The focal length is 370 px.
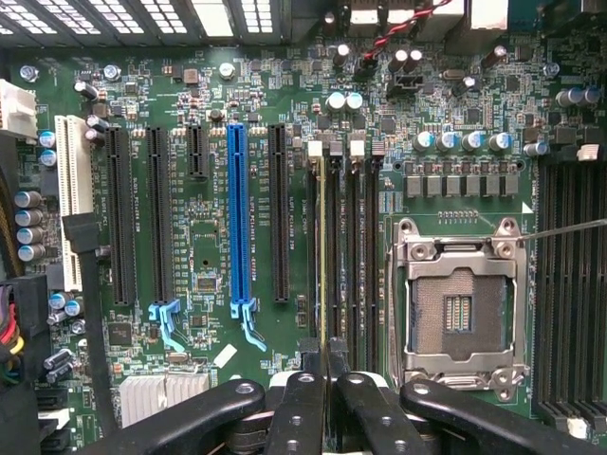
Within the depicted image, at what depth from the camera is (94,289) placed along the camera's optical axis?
18.7 centimetres

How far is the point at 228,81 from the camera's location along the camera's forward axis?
0.194 metres

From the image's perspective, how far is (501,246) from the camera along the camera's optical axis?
198 millimetres

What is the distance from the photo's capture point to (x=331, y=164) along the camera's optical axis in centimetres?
18.7

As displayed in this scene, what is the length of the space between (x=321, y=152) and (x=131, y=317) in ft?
0.437

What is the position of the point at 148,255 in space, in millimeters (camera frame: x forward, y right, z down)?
(198, -82, 12)

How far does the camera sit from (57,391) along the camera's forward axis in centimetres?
19.9

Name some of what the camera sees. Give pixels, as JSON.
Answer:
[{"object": "ram", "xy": [322, 246]}]

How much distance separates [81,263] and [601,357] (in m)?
0.281

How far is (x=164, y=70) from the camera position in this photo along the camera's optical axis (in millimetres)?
192

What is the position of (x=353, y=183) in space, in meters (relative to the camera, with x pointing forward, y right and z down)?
(0.196, 0.027, -0.026)

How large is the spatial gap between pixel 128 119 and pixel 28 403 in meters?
0.146

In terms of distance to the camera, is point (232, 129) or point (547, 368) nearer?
point (232, 129)

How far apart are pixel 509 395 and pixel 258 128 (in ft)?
0.661

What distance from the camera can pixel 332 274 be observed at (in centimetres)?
19.9

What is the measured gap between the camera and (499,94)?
198 millimetres
